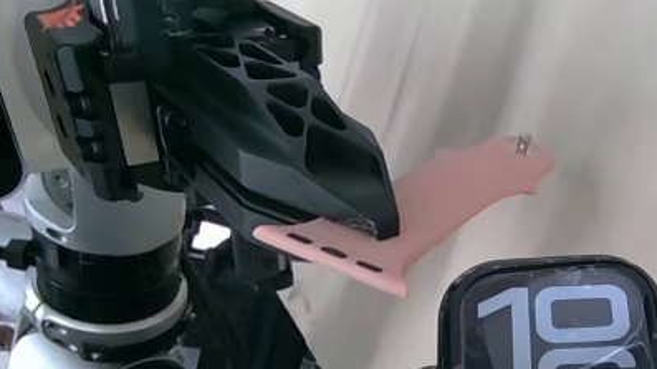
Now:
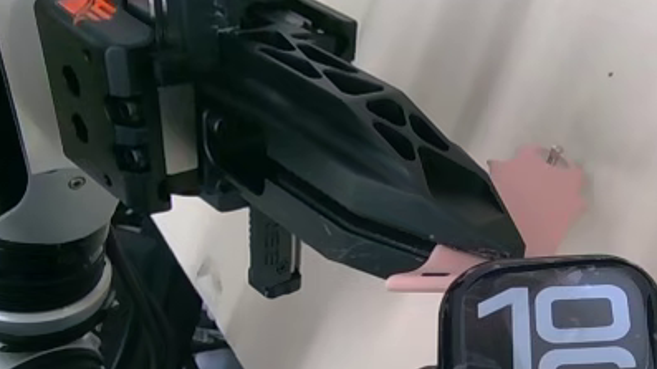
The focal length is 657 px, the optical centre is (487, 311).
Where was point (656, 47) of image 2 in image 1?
[653, 31]
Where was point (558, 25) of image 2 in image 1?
[564, 22]
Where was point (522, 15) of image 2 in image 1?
[532, 17]
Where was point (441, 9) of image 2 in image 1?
[463, 21]
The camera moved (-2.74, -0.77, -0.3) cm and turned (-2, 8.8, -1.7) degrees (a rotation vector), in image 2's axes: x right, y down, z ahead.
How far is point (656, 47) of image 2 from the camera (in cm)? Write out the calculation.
Match in image 1: (653, 31)
Lens distortion: small
Corrected for the turn = (653, 31) rotated by (2, -8.8, 1.7) degrees = (559, 15)
Parallax in x = 559 - 656 = -97 px
Pixels from centre = 559 - 487 = 72 px
Depth = (focal length * move right - pixels from centre * move ahead) / parallax = (657 * (-2.74) - 72 * (-0.3)) / (-97) = (-1800.18 - (-21.6)) / (-97) = -1778.58 / (-97) = 18.3 cm
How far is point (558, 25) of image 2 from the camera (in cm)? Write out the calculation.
Match in image 1: (564, 22)
Lens distortion: small
Corrected for the turn = (564, 22) rotated by (2, -8.8, 1.7) degrees = (472, -3)
Parallax in x = 472 - 558 = -86 px
Pixels from centre = 472 - 487 = -15 px
Depth = (focal length * move right - pixels from centre * move ahead) / parallax = (657 * (-2.74) - (-15) * (-0.3)) / (-86) = (-1800.18 - 4.5) / (-86) = -1804.68 / (-86) = 21.0 cm
